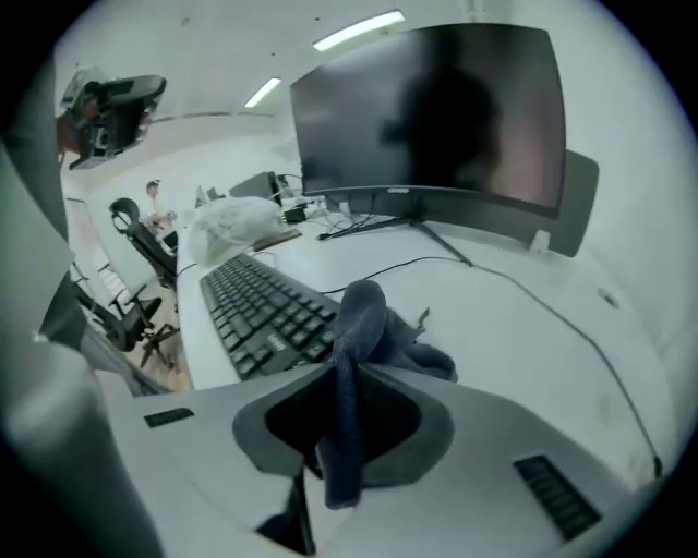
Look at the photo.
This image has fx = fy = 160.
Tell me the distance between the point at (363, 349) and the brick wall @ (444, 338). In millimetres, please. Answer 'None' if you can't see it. None
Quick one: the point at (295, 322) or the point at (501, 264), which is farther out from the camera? The point at (501, 264).
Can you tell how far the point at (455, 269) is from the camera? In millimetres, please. About 246 millimeters.
